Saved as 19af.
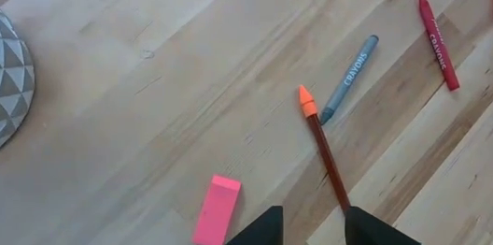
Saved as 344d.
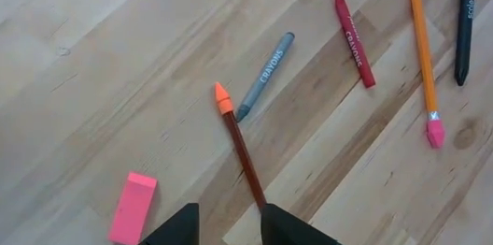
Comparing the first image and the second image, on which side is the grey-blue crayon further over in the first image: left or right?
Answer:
right
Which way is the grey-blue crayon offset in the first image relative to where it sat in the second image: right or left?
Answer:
right
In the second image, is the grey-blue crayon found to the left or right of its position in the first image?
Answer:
left
